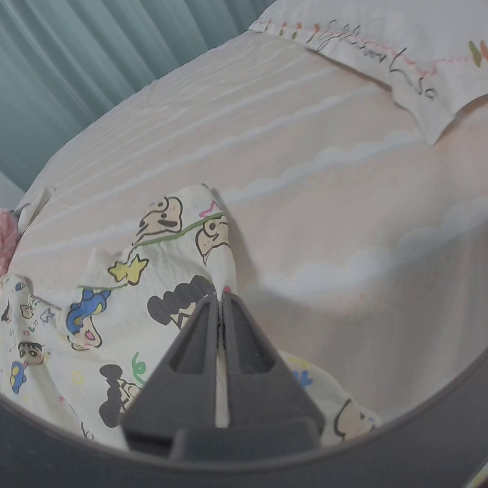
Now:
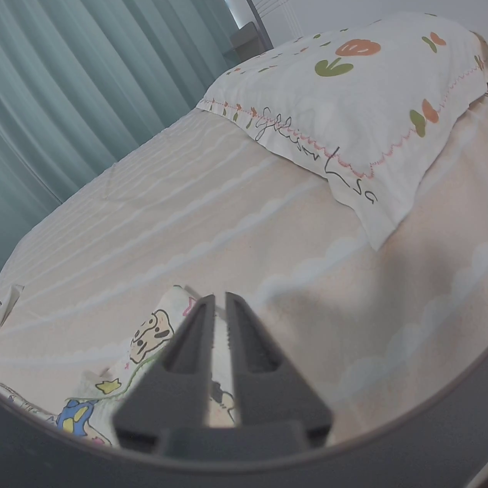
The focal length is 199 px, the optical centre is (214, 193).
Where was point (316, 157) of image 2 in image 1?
[382, 58]
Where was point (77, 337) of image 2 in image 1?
[111, 214]
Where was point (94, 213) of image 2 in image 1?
[135, 118]
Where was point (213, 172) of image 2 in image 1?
[268, 76]
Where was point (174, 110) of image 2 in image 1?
[221, 33]
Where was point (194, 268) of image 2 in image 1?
[246, 145]
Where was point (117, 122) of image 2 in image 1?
[161, 41]
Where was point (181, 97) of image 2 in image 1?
[230, 20]
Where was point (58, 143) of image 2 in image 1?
[97, 60]
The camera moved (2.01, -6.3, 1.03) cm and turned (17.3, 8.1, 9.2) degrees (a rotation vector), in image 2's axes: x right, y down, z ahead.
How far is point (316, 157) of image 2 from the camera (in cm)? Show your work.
Same point in image 1: (382, 58)
Lens distortion: too large to triangulate
Estimated depth ≈ 16.4 cm
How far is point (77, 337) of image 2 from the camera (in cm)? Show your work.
Same point in image 1: (111, 214)
Lens distortion: too large to triangulate
Estimated depth ≈ 18.1 cm
